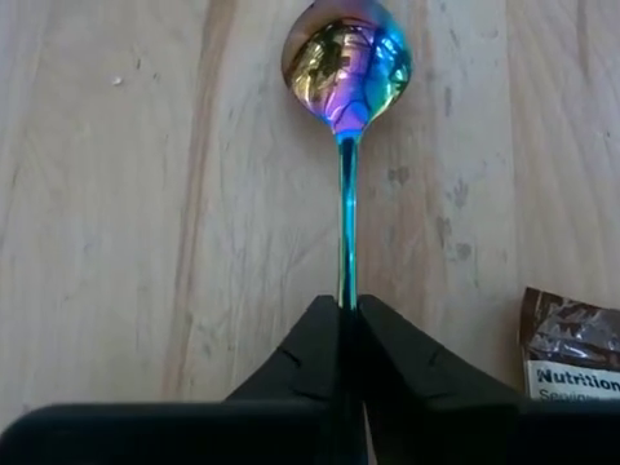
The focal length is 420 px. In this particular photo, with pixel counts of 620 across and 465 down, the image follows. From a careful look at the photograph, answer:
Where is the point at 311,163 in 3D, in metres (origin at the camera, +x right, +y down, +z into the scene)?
(0.000, -0.017, 0.104)

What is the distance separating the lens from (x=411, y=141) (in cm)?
11.1

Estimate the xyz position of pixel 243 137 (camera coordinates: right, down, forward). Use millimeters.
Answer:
(-17, -24, 107)

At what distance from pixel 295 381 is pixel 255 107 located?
72 mm

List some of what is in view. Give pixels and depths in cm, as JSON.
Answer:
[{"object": "brown packet", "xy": [616, 355], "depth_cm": 9.7}]

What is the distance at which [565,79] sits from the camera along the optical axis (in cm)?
11.7

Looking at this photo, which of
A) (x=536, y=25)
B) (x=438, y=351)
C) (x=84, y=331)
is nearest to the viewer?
(x=438, y=351)

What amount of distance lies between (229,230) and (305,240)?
0.02m

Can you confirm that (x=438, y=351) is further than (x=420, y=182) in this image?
No

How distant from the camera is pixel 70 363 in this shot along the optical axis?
9.6 cm

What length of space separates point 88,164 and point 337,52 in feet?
0.22

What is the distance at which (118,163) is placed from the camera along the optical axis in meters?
0.10

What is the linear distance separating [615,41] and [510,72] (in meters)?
0.03

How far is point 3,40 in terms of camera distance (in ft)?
0.34

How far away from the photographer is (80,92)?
105 millimetres

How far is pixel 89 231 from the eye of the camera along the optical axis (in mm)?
101

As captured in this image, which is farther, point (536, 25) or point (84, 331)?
point (536, 25)

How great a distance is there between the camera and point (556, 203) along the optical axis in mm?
112
